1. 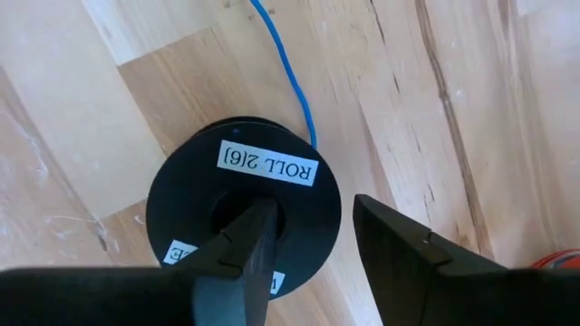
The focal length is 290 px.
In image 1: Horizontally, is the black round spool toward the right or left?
left
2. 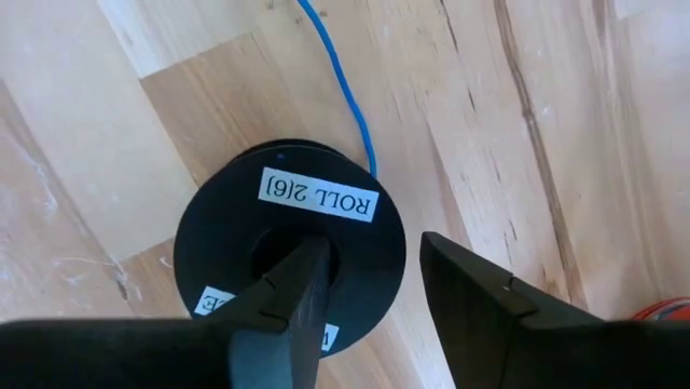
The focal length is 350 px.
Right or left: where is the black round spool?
left
